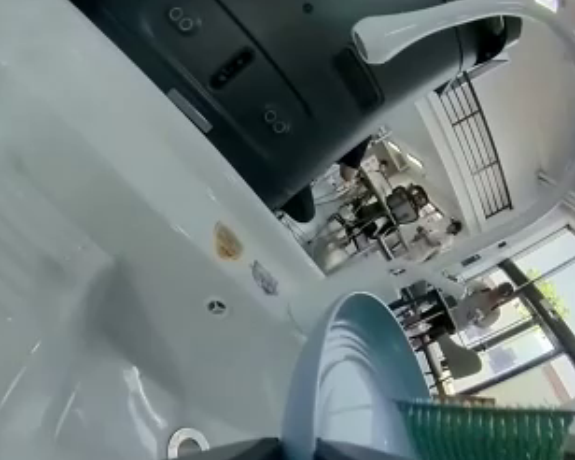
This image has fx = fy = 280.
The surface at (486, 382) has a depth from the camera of 361.2 centimeters.
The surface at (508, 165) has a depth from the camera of 533.9 centimeters.
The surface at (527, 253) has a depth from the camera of 494.0 centimeters.
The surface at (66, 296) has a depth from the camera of 16.3 centimeters.
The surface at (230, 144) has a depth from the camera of 53.9 centimeters.
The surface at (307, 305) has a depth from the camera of 29.4 centimeters.
